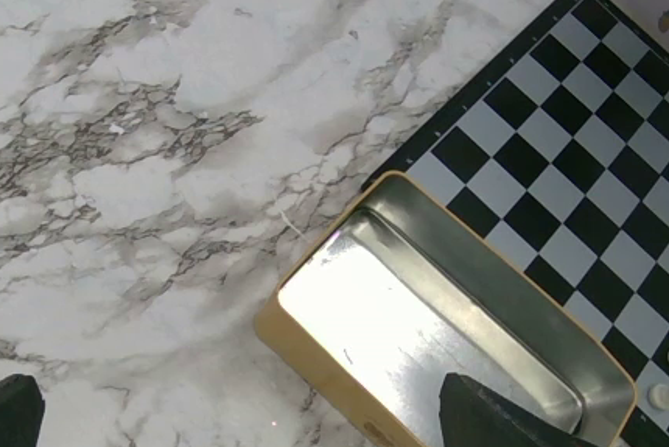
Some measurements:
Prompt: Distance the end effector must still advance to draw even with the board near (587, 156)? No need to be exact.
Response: 29 cm

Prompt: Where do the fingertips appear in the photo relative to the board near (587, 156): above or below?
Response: below

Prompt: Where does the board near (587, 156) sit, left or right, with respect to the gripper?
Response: right

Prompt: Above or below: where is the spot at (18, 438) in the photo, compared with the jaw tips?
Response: below

